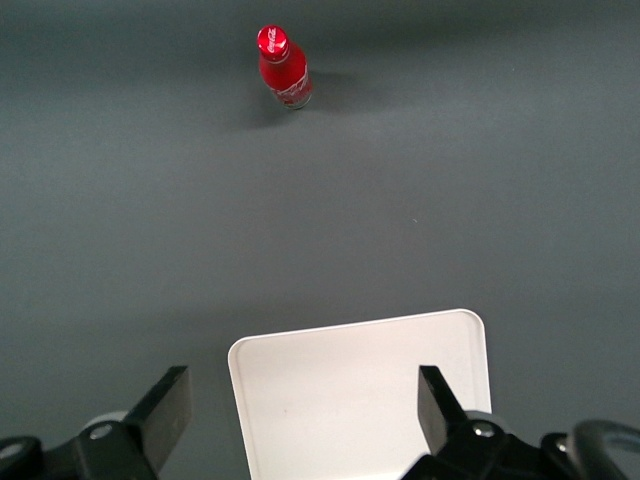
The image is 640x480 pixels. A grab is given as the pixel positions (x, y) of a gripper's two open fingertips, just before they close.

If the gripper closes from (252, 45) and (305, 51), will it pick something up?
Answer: Yes

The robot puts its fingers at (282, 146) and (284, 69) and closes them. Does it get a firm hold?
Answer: No

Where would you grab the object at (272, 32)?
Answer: [[241, 38], [312, 73]]

